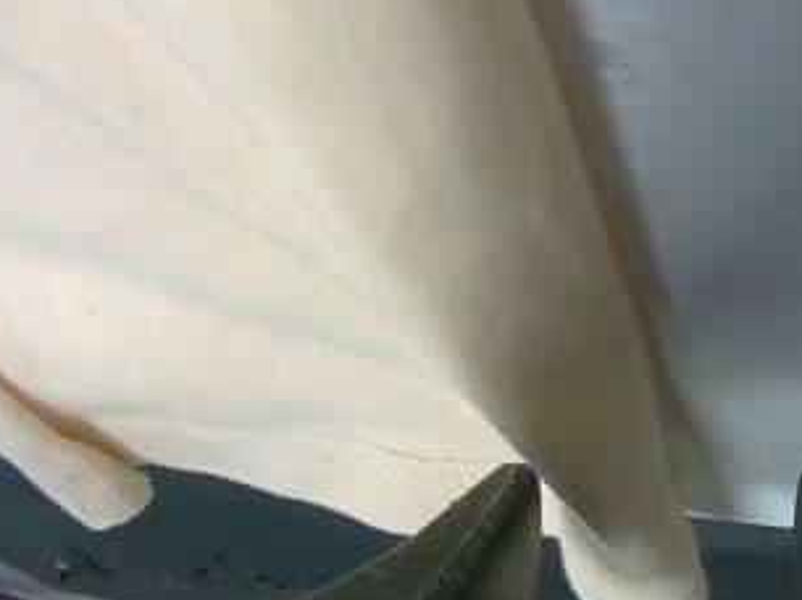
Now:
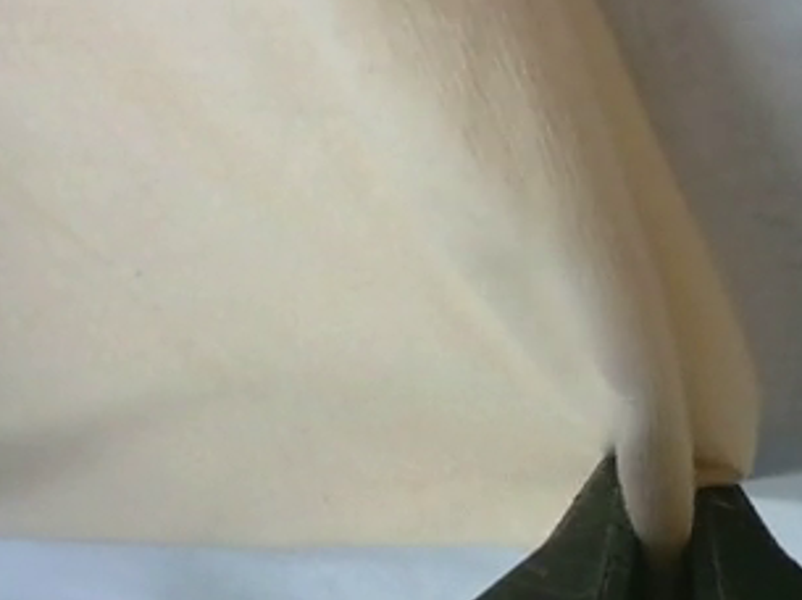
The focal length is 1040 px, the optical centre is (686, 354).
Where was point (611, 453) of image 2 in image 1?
moved
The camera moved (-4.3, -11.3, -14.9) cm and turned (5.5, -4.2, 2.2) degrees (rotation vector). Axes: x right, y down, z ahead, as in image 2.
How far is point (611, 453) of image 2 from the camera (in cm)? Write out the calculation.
In image 1: it moved, so can't triangulate
Estimated depth ≈ 13.7 cm
